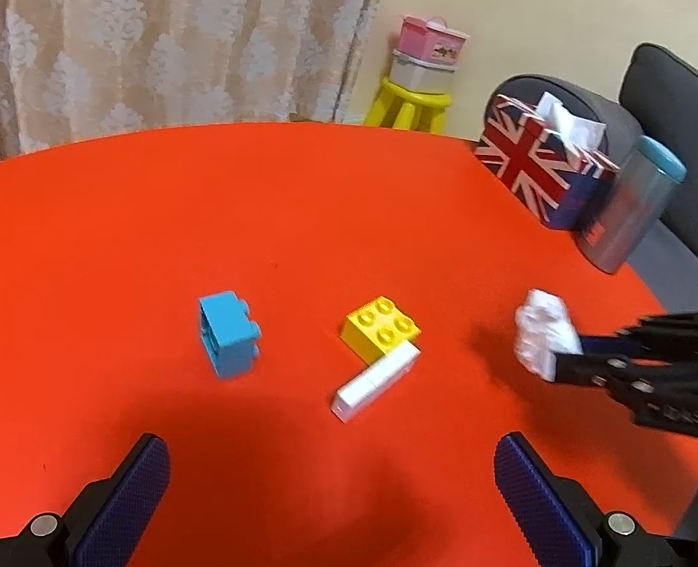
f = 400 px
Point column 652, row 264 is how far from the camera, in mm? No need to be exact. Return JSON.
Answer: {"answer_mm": 561}
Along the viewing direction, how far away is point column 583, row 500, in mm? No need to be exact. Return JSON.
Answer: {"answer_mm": 69}
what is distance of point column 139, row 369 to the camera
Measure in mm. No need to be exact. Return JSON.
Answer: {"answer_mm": 187}
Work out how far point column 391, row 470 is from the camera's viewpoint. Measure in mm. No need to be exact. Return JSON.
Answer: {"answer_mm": 182}
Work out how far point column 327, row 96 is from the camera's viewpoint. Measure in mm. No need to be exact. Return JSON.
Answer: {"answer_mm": 1287}
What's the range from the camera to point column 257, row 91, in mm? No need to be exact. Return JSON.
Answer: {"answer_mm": 1119}
